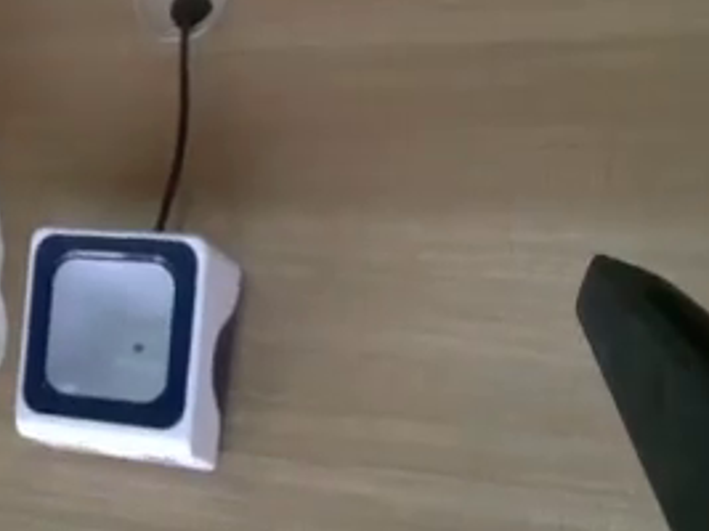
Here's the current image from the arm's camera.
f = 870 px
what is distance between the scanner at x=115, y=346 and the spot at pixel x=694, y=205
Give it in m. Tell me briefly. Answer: ~0.276 meters
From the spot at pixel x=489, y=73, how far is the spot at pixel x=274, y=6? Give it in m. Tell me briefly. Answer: Looks like 0.122 meters.
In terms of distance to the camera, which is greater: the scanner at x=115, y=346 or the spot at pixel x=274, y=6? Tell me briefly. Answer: The spot at pixel x=274, y=6 is further.
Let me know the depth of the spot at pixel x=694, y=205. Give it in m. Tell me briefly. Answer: 0.442 meters or so.
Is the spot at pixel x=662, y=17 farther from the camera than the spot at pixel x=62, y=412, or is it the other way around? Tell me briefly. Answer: That would be the spot at pixel x=662, y=17.
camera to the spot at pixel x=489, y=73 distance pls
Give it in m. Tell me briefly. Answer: Around 0.469 meters.
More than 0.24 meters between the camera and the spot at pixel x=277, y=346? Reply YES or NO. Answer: YES.
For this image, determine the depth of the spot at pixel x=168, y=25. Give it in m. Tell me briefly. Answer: About 0.494 meters.
